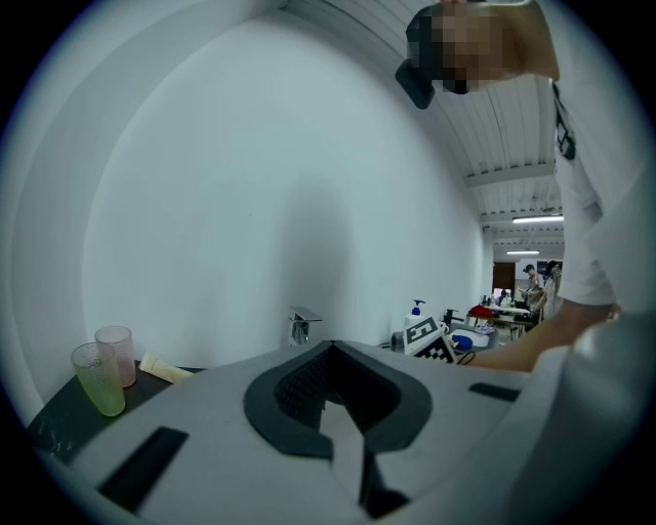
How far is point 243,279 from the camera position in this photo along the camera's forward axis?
1.109 ft

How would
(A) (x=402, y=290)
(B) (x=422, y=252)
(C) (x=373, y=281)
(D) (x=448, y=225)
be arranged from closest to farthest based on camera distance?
(C) (x=373, y=281), (A) (x=402, y=290), (B) (x=422, y=252), (D) (x=448, y=225)

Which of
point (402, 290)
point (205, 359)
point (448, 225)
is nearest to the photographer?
point (205, 359)

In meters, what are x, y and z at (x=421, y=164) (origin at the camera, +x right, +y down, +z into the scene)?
(0.612, -0.649, 0.831)

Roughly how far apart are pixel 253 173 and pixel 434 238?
1.043 metres

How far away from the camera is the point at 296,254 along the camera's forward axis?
16.13 inches

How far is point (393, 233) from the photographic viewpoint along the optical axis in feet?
2.092

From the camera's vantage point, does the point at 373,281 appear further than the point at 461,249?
No

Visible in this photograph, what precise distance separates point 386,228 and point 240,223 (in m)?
0.535

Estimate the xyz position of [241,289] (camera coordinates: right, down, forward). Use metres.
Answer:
(-0.208, 0.064, 0.335)

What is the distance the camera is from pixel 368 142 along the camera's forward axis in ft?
1.819

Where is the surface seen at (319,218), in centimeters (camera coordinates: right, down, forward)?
(-2.9, -12.8, 44.2)

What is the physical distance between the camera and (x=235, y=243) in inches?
12.82

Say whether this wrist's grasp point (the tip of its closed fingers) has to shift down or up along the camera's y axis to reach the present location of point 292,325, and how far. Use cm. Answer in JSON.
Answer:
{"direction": "down", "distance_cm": 9.5}

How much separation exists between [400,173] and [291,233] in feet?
2.143

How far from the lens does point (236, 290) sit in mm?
329

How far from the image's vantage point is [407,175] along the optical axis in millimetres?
719

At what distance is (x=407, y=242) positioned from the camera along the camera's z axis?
2.312 ft

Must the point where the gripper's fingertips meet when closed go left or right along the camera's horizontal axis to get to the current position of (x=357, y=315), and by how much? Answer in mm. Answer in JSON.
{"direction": "right", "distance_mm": 93}

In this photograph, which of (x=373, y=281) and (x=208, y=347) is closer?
(x=208, y=347)

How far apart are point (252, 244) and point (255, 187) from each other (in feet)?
0.476

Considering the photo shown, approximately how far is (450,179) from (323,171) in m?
1.551

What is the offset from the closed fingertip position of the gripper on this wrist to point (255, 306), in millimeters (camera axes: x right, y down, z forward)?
(-189, 54, 244)

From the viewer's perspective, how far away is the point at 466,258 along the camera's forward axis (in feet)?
4.933

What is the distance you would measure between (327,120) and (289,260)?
521 mm

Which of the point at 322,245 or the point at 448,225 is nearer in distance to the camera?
the point at 322,245

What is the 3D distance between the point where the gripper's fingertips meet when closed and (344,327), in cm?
43.5
